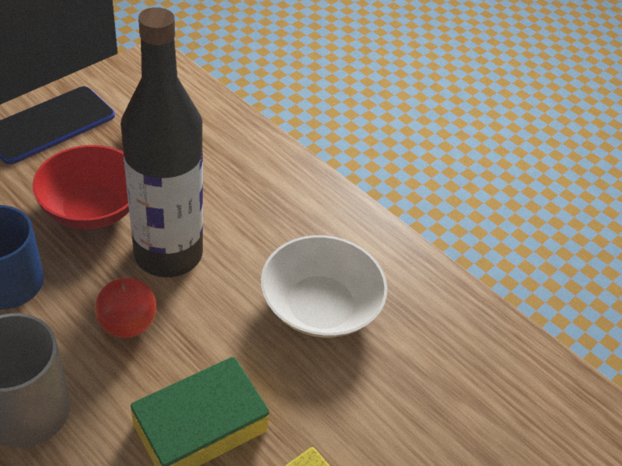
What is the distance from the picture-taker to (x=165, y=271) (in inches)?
34.36

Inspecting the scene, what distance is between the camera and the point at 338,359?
83.1 centimetres

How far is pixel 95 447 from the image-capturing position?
29.25 inches

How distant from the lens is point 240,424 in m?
0.732

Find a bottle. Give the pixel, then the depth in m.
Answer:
(163,157), 0.750 m

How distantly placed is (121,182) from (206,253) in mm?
139

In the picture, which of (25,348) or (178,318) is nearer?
(25,348)

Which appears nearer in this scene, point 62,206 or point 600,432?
point 600,432

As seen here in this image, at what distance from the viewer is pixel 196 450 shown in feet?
2.339

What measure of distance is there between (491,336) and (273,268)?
244 mm

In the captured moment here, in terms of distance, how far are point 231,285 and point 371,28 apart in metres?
2.075

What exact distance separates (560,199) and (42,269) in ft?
5.794

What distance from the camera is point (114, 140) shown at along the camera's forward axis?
1.016 metres

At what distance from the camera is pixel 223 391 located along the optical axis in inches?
29.65

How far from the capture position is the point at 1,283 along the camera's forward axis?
803mm

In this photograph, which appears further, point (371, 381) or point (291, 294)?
point (291, 294)

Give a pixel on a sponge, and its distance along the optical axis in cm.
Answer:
(200, 416), 73.3 cm

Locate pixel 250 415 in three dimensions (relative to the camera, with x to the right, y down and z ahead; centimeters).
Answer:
(-5.4, 16.6, 73.9)

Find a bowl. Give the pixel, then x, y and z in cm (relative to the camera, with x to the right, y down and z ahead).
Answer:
[323, 286], at (1.4, 5.8, 88.8)

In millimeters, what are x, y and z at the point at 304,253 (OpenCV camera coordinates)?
(-7, 23, 893)
